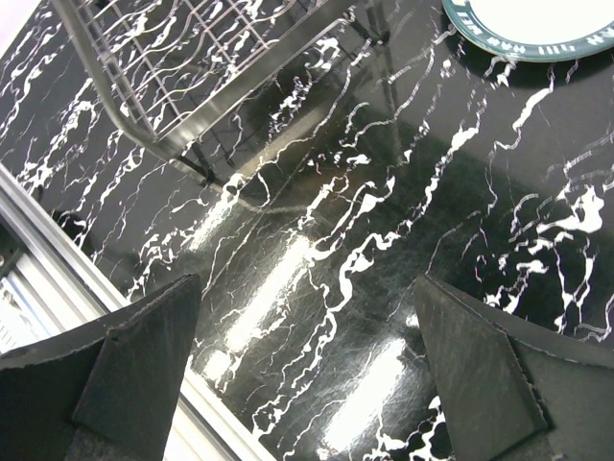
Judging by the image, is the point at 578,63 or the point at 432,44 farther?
the point at 432,44

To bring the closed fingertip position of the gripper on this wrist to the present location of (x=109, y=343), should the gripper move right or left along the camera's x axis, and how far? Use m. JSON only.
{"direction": "left", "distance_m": 0.043}

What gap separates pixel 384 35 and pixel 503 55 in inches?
5.09

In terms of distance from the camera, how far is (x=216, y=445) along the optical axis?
0.377 meters

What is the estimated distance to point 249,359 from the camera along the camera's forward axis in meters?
0.385

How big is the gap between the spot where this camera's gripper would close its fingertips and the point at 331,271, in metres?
0.230

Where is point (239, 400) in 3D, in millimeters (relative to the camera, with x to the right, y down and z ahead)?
(-72, 168, 380)

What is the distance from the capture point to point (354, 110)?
0.407 meters

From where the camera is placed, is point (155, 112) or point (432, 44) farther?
point (155, 112)

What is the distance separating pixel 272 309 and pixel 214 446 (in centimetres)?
14.9

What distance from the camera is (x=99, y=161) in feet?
1.676

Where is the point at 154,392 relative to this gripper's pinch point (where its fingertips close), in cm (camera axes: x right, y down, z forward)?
(-4.2, 2.5, -4.4)

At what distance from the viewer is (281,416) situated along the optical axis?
1.191 feet

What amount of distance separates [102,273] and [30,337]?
0.134 meters

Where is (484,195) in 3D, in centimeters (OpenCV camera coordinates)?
(16.2, -3.6, 34.8)

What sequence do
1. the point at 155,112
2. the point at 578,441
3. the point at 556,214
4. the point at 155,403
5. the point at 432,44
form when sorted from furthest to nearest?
the point at 155,112, the point at 432,44, the point at 556,214, the point at 155,403, the point at 578,441

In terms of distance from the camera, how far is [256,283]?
400 mm

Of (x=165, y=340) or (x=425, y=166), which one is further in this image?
(x=425, y=166)

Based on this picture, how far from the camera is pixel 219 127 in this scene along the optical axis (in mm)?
458

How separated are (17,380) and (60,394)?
0.011m

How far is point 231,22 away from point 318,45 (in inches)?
5.36

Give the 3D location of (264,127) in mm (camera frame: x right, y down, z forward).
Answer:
(-54, -125, 439)

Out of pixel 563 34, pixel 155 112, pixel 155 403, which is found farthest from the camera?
pixel 155 112

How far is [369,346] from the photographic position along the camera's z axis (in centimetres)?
35.1

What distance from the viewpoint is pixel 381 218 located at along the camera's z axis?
373 millimetres

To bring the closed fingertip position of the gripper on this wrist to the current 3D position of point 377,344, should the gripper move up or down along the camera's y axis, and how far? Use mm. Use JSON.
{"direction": "down", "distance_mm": 83}

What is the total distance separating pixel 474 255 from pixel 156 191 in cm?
37.1
